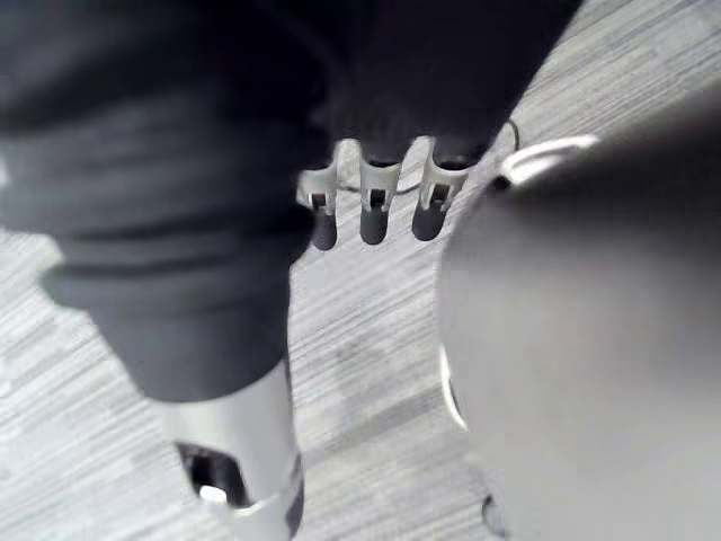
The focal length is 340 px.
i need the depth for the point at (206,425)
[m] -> Roughly 0.067 m.
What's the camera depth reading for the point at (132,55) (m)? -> Roughly 0.040 m.
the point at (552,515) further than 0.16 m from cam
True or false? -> False.
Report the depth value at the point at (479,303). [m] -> Roughly 0.104 m.
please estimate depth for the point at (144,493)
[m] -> Roughly 0.612 m.
